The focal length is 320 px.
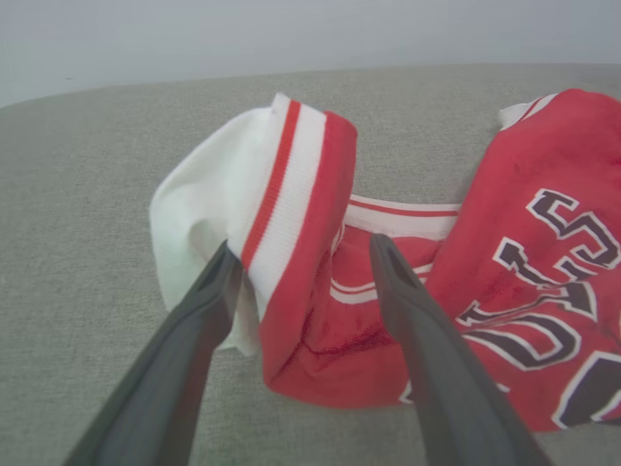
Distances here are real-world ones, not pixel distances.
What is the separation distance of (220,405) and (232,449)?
1.9cm

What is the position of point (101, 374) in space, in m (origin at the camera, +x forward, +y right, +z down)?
(0.157, -0.102, 0.069)

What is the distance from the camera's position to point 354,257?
173 millimetres

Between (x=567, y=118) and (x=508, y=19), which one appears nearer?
(x=567, y=118)

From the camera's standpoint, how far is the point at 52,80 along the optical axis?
1.681ft

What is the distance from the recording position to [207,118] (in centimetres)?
29.1

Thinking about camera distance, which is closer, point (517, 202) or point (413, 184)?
point (517, 202)

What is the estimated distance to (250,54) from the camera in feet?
1.64

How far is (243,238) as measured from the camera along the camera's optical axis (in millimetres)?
97

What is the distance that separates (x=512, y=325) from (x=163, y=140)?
0.909 ft

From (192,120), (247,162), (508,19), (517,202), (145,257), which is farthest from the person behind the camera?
(508,19)

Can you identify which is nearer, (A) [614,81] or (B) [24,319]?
(B) [24,319]

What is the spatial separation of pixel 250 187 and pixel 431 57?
1.814 ft

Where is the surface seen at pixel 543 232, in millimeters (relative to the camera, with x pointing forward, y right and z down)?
(152, 116, 0)

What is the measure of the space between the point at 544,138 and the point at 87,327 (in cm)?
27.7

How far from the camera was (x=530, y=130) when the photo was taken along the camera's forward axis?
18.5 cm

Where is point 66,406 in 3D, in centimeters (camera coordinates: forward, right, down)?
(15.0, -11.5, 8.2)

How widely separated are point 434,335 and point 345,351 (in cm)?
7.4

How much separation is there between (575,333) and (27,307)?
268 millimetres

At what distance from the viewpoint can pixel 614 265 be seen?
15.6 centimetres

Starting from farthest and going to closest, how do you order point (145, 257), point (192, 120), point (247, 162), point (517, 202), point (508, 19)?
point (508, 19), point (192, 120), point (145, 257), point (517, 202), point (247, 162)

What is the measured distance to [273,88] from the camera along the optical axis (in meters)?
0.33

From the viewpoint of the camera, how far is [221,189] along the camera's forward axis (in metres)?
0.11
